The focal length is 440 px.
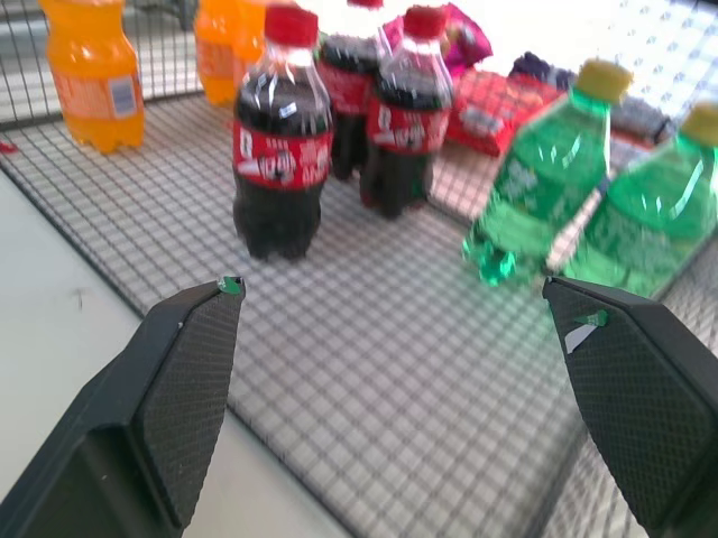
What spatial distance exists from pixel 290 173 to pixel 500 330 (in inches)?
7.15

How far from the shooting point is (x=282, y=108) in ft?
0.822

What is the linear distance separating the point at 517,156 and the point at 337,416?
0.197m

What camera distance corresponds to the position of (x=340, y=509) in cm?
20.8

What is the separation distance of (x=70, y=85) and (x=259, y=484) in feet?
1.062

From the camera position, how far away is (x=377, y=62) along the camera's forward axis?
1.100 ft

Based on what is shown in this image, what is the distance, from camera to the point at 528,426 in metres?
0.260

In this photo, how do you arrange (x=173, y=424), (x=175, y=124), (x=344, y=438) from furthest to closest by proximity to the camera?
1. (x=175, y=124)
2. (x=344, y=438)
3. (x=173, y=424)

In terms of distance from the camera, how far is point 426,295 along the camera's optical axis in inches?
12.89

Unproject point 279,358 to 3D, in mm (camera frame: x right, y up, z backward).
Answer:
(-44, -54, -265)

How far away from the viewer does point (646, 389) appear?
66 mm

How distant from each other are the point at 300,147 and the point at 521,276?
19.3 centimetres

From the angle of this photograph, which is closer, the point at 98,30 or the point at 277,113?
the point at 277,113

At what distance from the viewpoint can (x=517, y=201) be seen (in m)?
0.295

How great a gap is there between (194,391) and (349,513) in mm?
167

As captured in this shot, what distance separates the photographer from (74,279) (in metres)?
0.276

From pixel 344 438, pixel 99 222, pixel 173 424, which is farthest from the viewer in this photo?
pixel 99 222

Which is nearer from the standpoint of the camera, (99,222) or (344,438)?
(344,438)

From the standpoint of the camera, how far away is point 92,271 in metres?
0.283

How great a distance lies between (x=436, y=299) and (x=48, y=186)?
30.5 centimetres

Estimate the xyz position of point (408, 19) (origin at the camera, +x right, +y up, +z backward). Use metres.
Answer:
(0.037, 0.166, -0.296)

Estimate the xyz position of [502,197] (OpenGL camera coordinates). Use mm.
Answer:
(101, 47, -302)

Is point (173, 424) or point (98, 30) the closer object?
point (173, 424)
